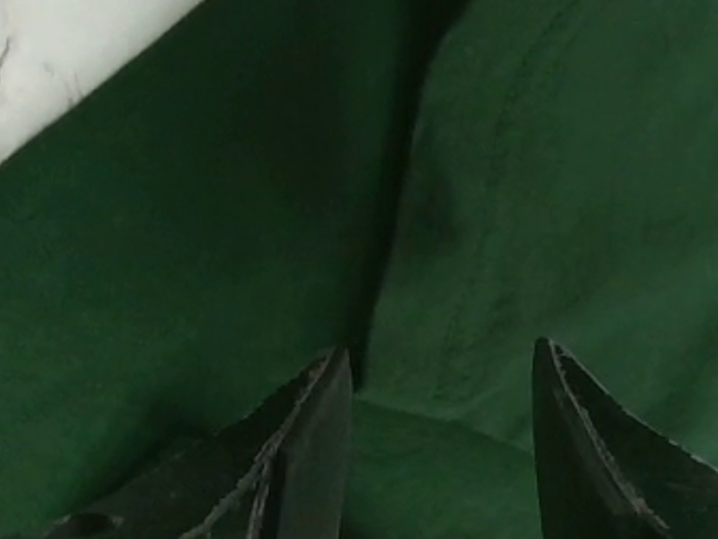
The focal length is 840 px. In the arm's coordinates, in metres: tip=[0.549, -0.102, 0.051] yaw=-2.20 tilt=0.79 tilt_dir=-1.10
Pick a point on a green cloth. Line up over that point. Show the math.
Green cloth: pixel (461, 126)
Spot straight below the gripper: (379, 325)
Error right in the image ≈ 0.016 m
Error up in the image ≈ 0.041 m
Image right, in the arm's axes = (cos(yaw), sin(yaw)) = (cos(-2.20), sin(-2.20)) = (-0.589, -0.808)
Image up, in the arm's axes = (-sin(yaw), cos(yaw)) = (0.808, -0.589)
Move = error right × image right + error up × image up = 0.016 × (-0.589, -0.808) + 0.041 × (0.808, -0.589) = (0.024, -0.037) m
New position = tip + move = (0.549, -0.102) + (0.024, -0.037) = (0.573, -0.139) m
Length of the move = √(0.024² + (-0.037)²) = 0.044 m
Lined up before moving (within 0.02 m)? 0.044 ≥ 0.02, so no
